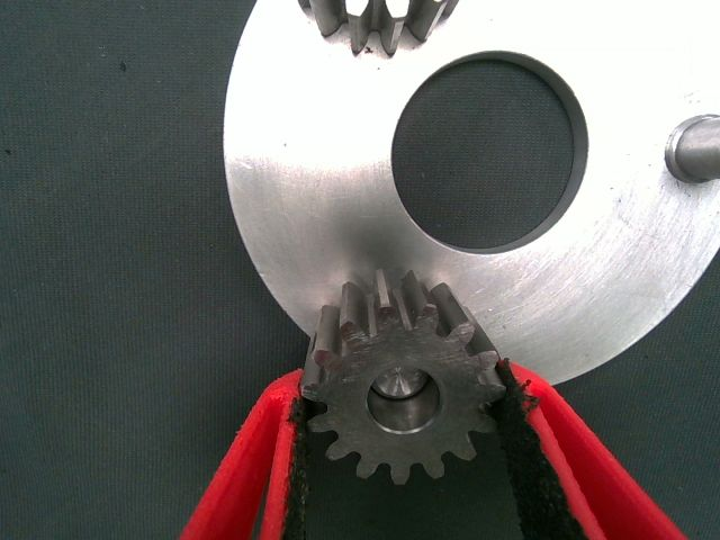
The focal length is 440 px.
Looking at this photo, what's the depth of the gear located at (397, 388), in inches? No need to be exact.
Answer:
about 4 inches
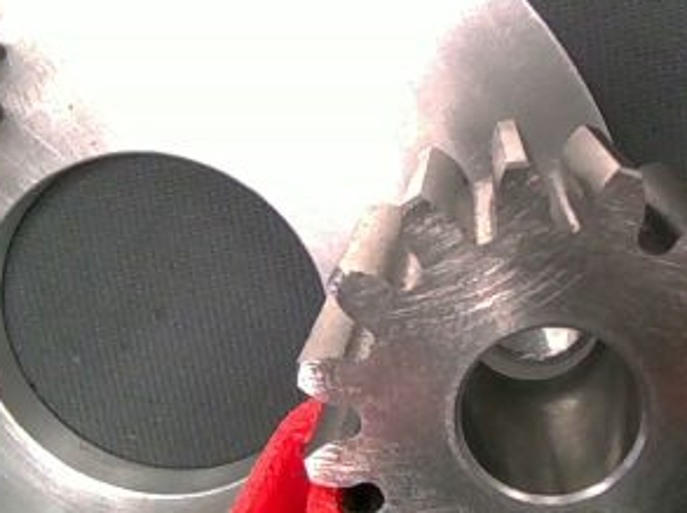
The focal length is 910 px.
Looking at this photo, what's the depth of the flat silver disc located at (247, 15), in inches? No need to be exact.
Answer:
about 4 inches
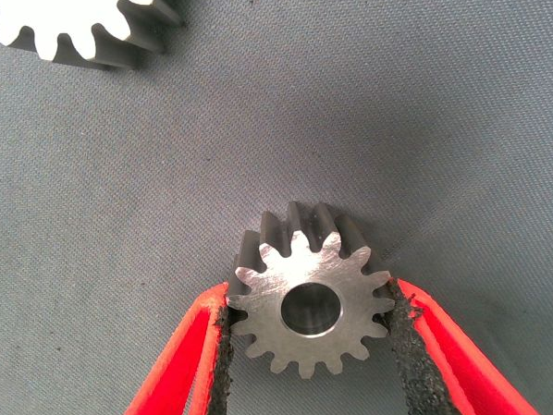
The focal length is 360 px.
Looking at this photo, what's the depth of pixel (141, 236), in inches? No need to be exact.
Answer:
about 4 inches
